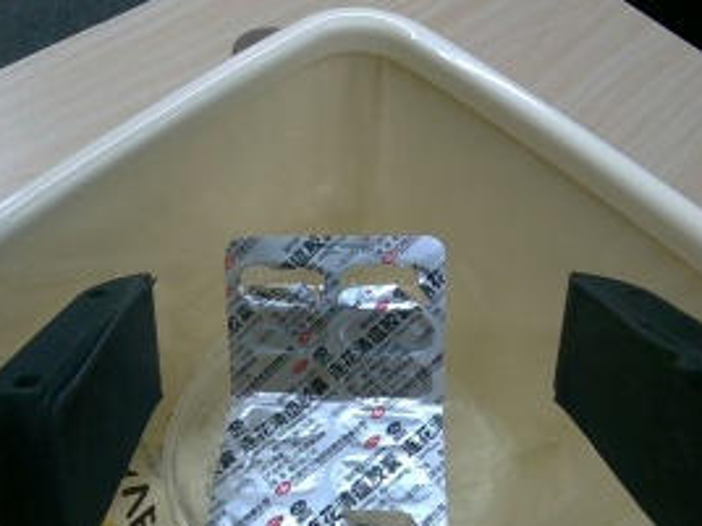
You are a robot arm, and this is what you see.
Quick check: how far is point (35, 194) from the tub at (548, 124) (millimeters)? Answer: 123 millimeters.
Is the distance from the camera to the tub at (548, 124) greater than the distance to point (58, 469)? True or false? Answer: True.
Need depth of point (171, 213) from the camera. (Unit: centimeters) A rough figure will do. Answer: 16 centimeters.
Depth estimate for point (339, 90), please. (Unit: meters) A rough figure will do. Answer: 0.17 meters.
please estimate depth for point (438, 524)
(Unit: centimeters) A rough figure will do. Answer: 13 centimeters.
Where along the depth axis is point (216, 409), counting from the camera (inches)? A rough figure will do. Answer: 9 inches.
